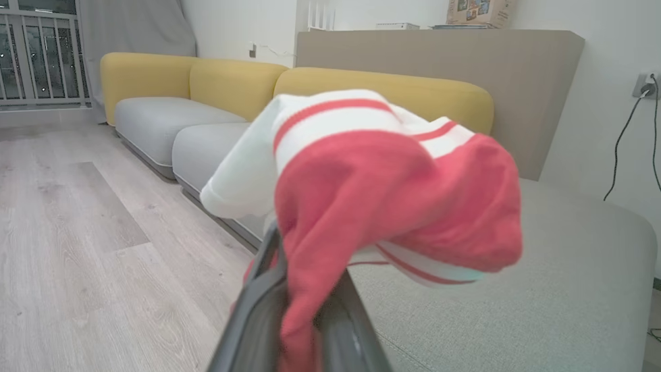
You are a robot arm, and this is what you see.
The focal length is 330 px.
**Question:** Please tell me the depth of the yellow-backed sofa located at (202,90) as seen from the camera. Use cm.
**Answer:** 260.4 cm.

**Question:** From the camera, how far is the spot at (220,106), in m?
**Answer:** 2.411 m.

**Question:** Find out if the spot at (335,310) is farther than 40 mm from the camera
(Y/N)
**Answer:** Y.

